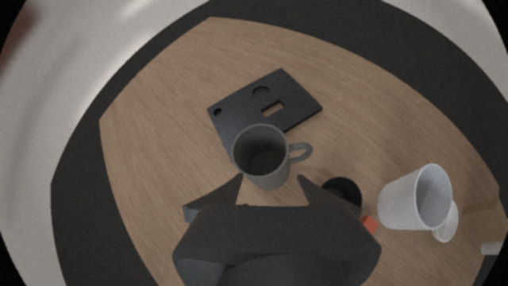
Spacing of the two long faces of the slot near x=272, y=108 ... 22 mm
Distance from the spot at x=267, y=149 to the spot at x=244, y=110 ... 102 mm
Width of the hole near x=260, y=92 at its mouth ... 40 mm
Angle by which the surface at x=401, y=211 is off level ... 90°
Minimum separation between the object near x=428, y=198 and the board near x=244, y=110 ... 196 mm
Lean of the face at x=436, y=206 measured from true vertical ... 0°
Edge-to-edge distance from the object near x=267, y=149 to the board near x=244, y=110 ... 8 mm
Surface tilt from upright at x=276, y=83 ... 90°
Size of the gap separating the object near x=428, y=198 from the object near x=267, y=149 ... 147 mm
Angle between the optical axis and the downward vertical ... 28°
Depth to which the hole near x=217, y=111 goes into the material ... 11 mm
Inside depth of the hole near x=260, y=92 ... 6 mm
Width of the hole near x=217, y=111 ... 21 mm
